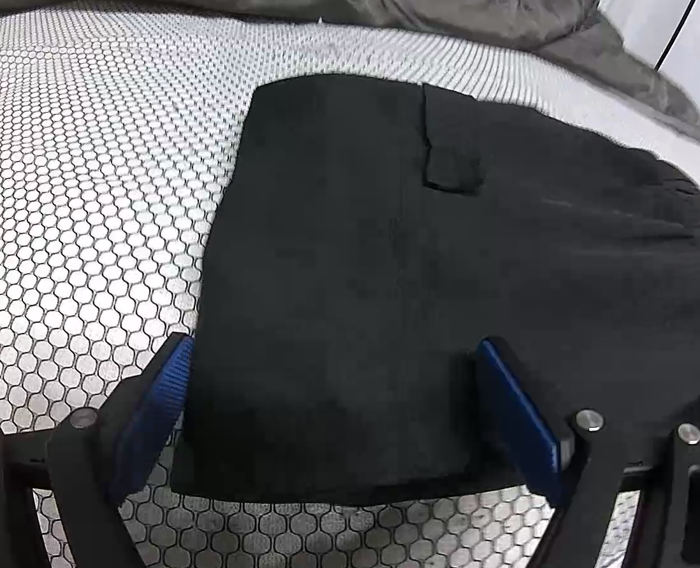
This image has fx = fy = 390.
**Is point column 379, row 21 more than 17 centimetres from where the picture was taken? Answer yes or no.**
yes

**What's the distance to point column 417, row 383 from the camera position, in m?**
0.147 metres

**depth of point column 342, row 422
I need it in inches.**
5.4 inches

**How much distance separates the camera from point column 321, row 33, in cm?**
38.4 centimetres

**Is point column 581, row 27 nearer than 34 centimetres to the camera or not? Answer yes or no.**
no

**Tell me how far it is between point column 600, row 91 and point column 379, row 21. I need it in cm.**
43.7 centimetres

